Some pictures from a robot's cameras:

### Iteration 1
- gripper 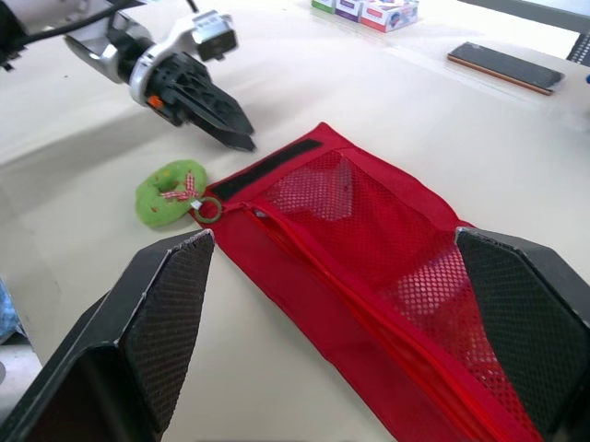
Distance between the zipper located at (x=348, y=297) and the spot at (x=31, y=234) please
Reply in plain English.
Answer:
Between the zipper located at (x=348, y=297) and the spot at (x=31, y=234), the distance is 26.6 centimetres.
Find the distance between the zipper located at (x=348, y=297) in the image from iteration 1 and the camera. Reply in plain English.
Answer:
The camera sees the zipper located at (x=348, y=297) in the image from iteration 1 at a depth of 24.9 centimetres.
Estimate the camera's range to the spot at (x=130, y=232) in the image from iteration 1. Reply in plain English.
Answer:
The distance between the lens and the spot at (x=130, y=232) in the image from iteration 1 is 29.4 centimetres.

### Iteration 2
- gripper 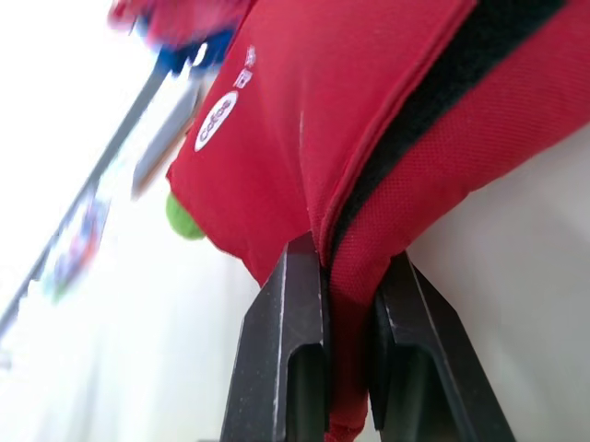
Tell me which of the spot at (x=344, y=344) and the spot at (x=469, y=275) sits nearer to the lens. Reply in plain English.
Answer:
Between the spot at (x=344, y=344) and the spot at (x=469, y=275), the one closer to the camera is the spot at (x=344, y=344).
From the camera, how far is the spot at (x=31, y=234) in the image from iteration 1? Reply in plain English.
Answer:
The spot at (x=31, y=234) in the image from iteration 1 appears at a camera distance of 29.2 centimetres.
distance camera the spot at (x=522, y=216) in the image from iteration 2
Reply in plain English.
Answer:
Relative to the camera, the spot at (x=522, y=216) in the image from iteration 2 sits at a depth of 10.4 centimetres.
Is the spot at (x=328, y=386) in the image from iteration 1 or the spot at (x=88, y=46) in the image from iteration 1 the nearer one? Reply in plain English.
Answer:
The nearer to the camera, of the spot at (x=328, y=386) in the image from iteration 1 and the spot at (x=88, y=46) in the image from iteration 1, is the spot at (x=328, y=386) in the image from iteration 1.
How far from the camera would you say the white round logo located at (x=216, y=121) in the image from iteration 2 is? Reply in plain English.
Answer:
The z-distance from the camera to the white round logo located at (x=216, y=121) in the image from iteration 2 is 17.3 centimetres.
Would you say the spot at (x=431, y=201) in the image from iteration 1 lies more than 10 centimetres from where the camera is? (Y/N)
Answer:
Y.
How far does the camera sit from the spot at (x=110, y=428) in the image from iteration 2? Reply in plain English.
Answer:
The picture puts the spot at (x=110, y=428) in the image from iteration 2 at a depth of 24.7 centimetres.
